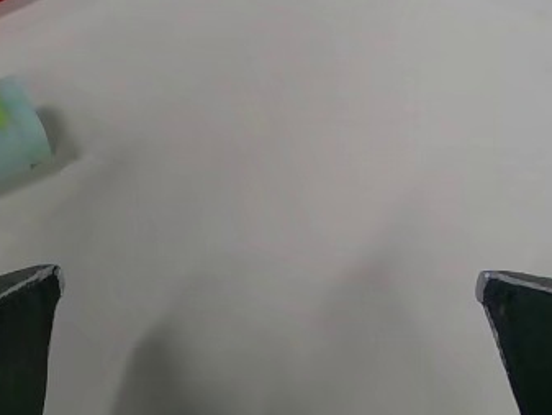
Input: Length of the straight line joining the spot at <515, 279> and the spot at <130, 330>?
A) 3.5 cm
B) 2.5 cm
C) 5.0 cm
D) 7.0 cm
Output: D)
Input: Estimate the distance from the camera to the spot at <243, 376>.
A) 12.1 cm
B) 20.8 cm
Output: A)
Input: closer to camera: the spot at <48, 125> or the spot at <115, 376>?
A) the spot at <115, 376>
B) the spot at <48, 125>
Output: A)
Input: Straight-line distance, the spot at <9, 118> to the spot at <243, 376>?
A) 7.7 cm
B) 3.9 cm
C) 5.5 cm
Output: A)
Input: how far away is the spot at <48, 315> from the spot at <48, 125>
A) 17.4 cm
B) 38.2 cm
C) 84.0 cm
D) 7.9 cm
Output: D)
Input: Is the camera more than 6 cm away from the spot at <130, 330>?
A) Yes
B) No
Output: A)
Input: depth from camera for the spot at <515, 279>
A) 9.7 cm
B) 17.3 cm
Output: A)
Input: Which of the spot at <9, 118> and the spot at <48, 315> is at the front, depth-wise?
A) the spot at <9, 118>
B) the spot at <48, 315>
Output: B)
